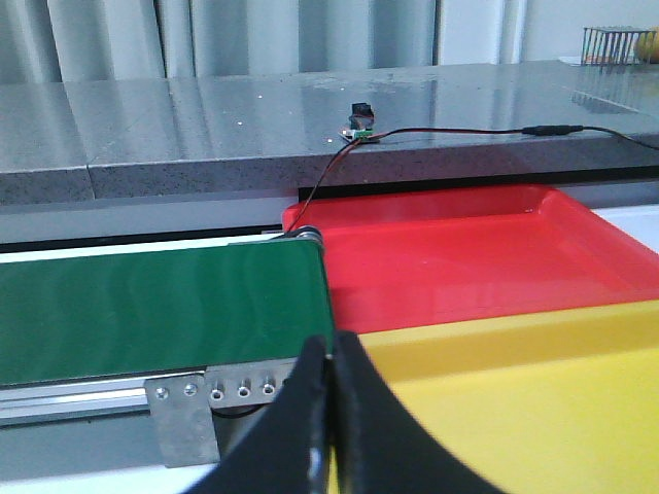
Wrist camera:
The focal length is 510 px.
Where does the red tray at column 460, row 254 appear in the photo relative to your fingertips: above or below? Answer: above
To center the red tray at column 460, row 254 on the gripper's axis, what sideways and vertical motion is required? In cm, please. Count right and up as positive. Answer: (+13.5, -13.5)
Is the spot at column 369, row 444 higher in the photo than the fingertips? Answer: no
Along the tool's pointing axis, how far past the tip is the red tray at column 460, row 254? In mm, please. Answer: 396
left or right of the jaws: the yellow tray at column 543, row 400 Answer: right
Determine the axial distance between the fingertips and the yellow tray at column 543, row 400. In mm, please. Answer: 188
